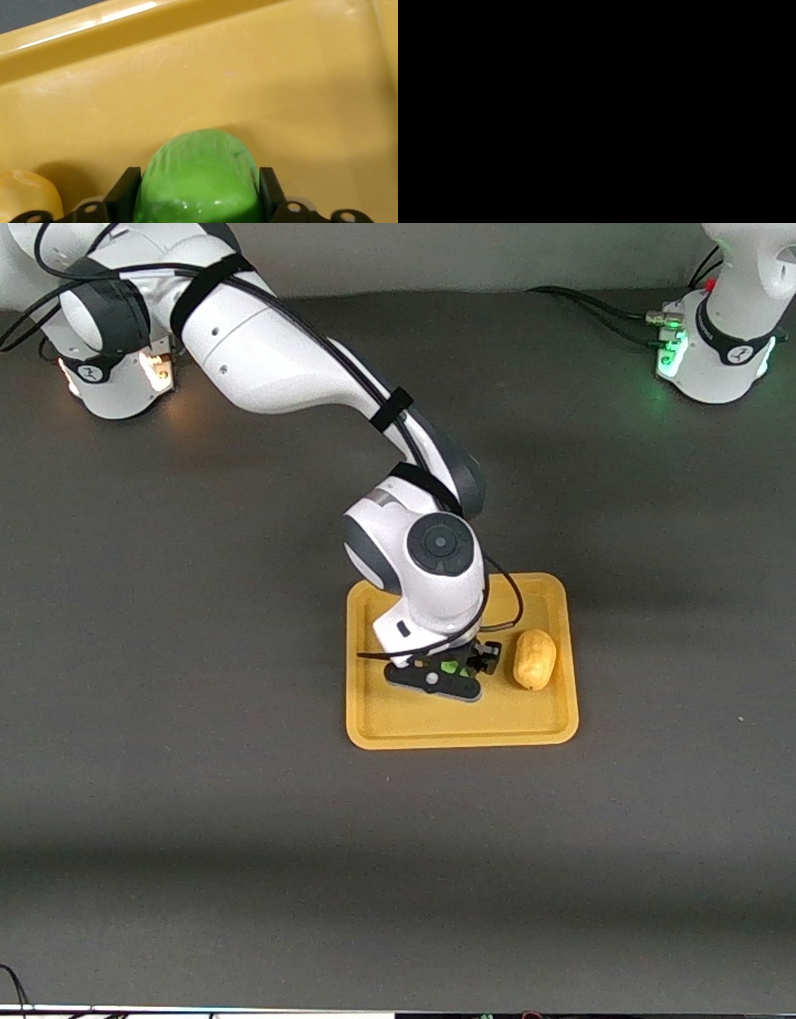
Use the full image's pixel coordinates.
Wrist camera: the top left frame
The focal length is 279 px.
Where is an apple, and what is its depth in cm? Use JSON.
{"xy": [197, 193], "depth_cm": 11.4}
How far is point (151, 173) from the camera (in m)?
0.13
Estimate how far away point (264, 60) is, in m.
0.18
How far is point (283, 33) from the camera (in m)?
0.18
